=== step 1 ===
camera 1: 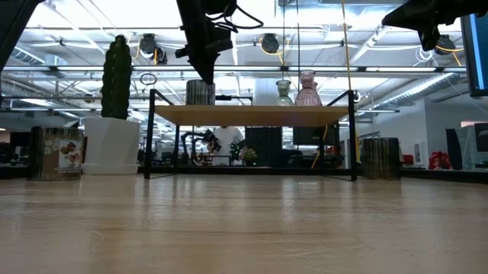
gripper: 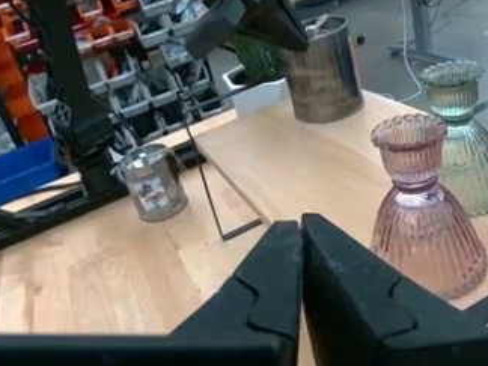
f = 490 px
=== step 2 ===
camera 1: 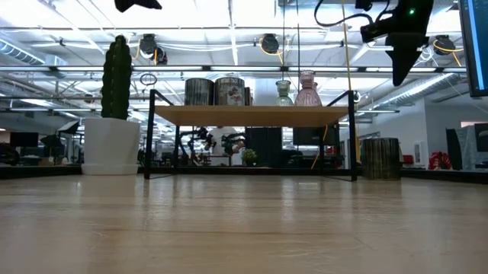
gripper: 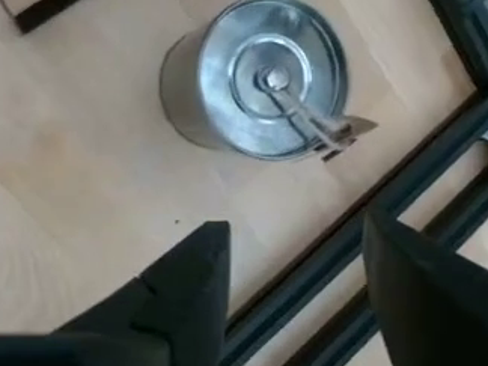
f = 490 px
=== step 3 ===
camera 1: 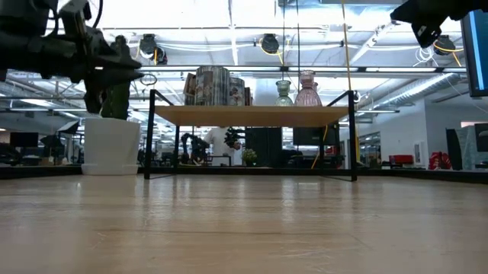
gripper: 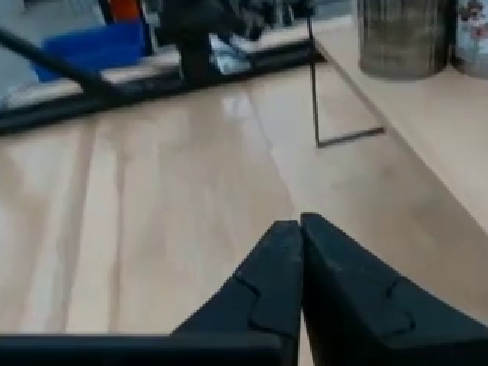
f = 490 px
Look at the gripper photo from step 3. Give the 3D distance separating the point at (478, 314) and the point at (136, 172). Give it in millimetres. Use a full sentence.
The distance from the point at (478, 314) to the point at (136, 172) is 424 mm.

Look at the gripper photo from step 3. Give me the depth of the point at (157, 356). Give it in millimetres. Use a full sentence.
From the lens, the point at (157, 356) is about 36 mm away.

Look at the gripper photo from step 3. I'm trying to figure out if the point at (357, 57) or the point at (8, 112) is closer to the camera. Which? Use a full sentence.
The nearer to the camera, of the point at (357, 57) and the point at (8, 112), is the point at (357, 57).

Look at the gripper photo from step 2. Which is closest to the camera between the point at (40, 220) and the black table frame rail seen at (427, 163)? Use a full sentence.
In the depth comparison of the point at (40, 220) and the black table frame rail seen at (427, 163), the closer one is the point at (40, 220).

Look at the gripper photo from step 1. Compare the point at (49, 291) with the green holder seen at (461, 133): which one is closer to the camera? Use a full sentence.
The point at (49, 291) and the green holder seen at (461, 133) differ in depth, and the closer of them is the green holder seen at (461, 133).

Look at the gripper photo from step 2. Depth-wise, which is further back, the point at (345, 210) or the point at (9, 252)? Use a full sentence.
Between the point at (345, 210) and the point at (9, 252), the one lying at greater depth is the point at (345, 210).

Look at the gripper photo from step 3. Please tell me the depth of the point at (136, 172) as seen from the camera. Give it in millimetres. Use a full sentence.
Measured from the camera, the point at (136, 172) is 637 mm away.

